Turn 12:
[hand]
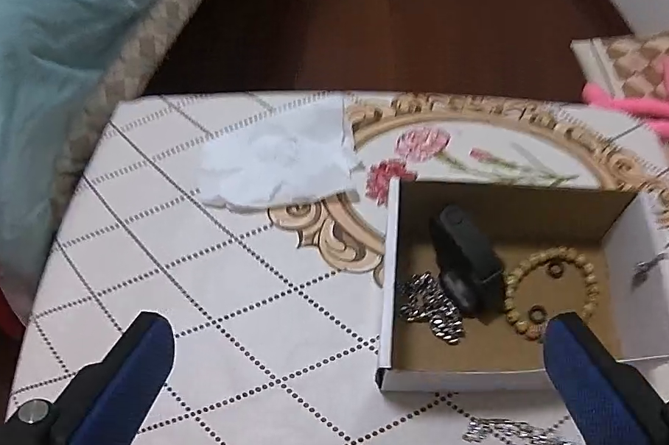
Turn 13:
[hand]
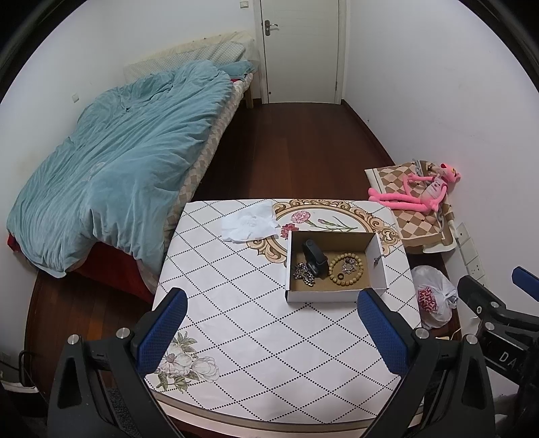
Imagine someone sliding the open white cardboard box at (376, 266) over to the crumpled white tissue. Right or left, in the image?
Left
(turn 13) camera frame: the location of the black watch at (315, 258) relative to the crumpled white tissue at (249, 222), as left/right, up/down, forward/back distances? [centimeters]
13.0 cm to the right, then 6.8 cm down, then 10.7 cm back
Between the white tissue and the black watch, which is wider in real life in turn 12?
The white tissue
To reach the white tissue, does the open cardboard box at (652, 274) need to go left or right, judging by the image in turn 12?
Left
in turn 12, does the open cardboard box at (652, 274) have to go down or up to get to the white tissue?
Up
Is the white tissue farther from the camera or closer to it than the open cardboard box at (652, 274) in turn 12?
Farther
